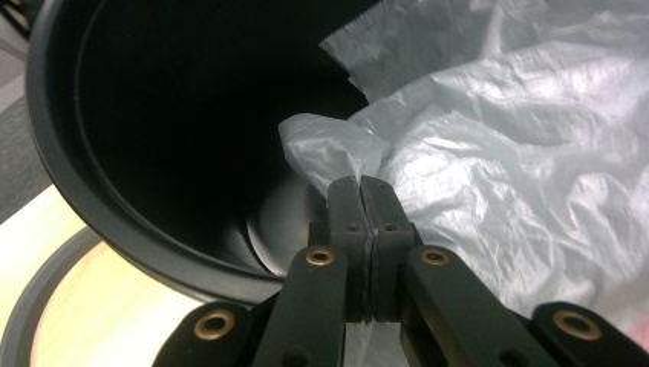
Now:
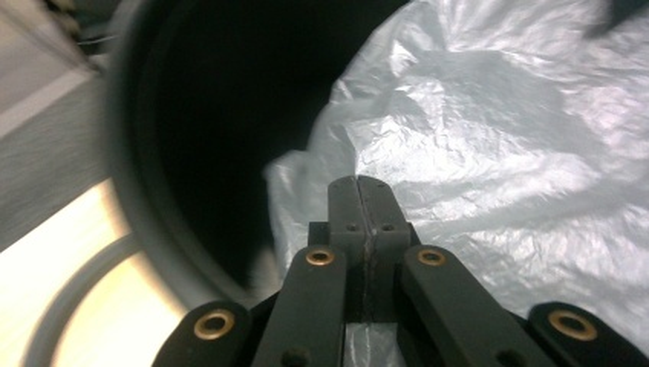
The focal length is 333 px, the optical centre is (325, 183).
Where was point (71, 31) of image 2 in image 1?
[20, 25]
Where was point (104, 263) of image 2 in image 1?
[73, 253]
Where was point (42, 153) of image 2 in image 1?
[7, 156]
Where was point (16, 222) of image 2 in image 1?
out of view
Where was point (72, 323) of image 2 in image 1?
[46, 311]
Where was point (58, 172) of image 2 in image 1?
[27, 174]
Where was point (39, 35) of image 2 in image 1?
out of view
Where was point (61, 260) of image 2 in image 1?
[30, 254]
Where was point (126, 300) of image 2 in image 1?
[98, 285]
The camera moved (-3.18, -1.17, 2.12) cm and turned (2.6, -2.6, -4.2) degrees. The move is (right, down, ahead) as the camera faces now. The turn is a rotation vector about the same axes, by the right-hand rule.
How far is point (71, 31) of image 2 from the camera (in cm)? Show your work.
Match in image 1: (20, 25)
Lens distortion: small
Corrected for the turn = (20, 25) rotated by (-2.6, 2.6, 4.2) degrees = (64, 29)
Disparity in x = 64 - 71 = -7 px, too small to triangulate
Depth by eye ≈ 89.1 cm
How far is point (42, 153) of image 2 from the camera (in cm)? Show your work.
Match in image 1: (7, 156)
Lens distortion: small
Corrected for the turn = (7, 156) rotated by (-2.6, 2.6, 4.2) degrees = (38, 150)
Disparity in x = 38 - 42 = -4 px, too small to triangulate
Depth by eye ≈ 121.0 cm
